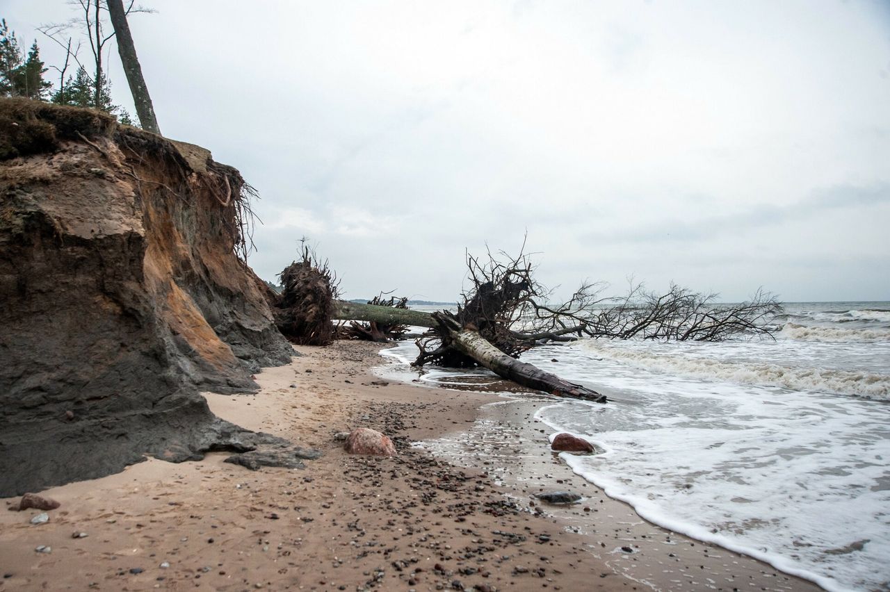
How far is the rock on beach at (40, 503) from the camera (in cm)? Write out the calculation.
Endpoints: (16, 505), (60, 505)
Physical span ≈ 20.6 cm
Span in the image = 60 − 16 = 44 px
Focal length ≈ 520 px
Distance = focal length × physical span ÷ span in the image = 520 × 20.6 ÷ 44 = 243.5 cm
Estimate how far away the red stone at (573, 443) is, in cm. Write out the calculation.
Endpoints: (551, 444), (594, 447)
Physical span ≈ 37.4 cm
Span in the image = √((594 − 551)² + (447 − 444)²) = 43 px
Distance = focal length × physical span ÷ span in the image = 520 × 37.4 ÷ 43 = 452.3 cm
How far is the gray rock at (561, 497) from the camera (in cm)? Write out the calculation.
Endpoints: (536, 498), (582, 498)
Physical span ≈ 28.6 cm
Span in the image = 582 − 536 = 46 px
Distance = focal length × physical span ÷ span in the image = 520 × 28.6 ÷ 46 = 323.3 cm
